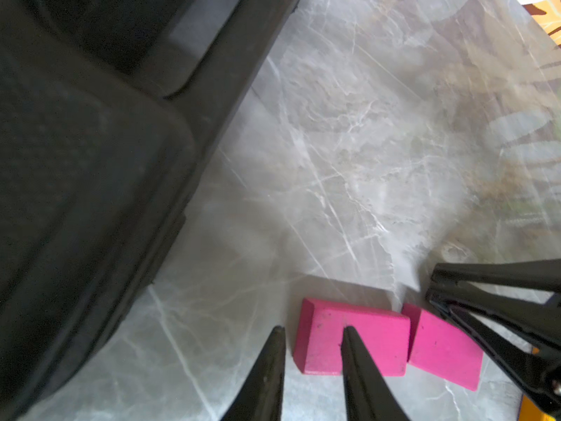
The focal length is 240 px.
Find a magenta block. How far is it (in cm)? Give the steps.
Pixel: (446, 353)
Edge pixels: (429, 372), (450, 325)
Apparent size = √((450 - 429)² + (372 - 325)²) = 51 px
Real size ≈ 2.8 cm
Depth = focal length · real size / apparent size = 240 · 2.8 / 51 = 13.2 cm
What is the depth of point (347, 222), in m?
0.139
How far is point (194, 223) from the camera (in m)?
0.107
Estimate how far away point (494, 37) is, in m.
0.227
